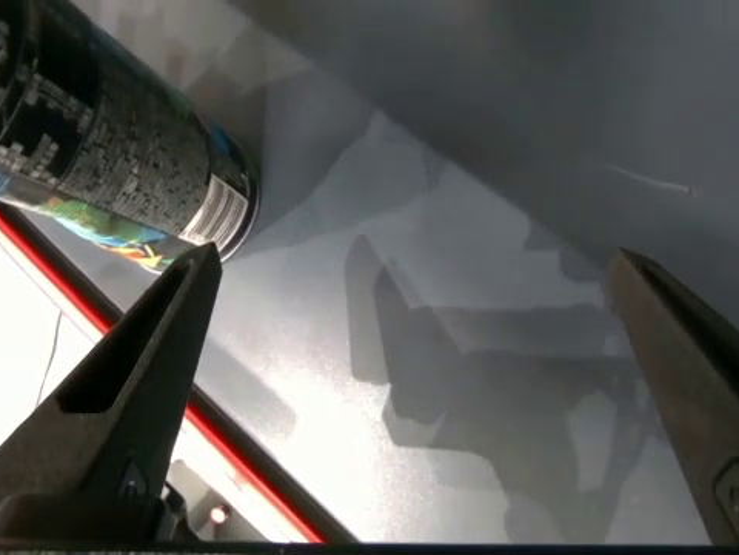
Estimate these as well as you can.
In the depth comparison of pixel (x=8, y=88) and pixel (x=401, y=315), the closer one is pixel (x=8, y=88).
The depth of pixel (x=390, y=161) is 24 cm.
From pixel (x=390, y=161) to pixel (x=357, y=117) it is 3 cm.
The distance between the lens and pixel (x=365, y=293) is 23 cm.
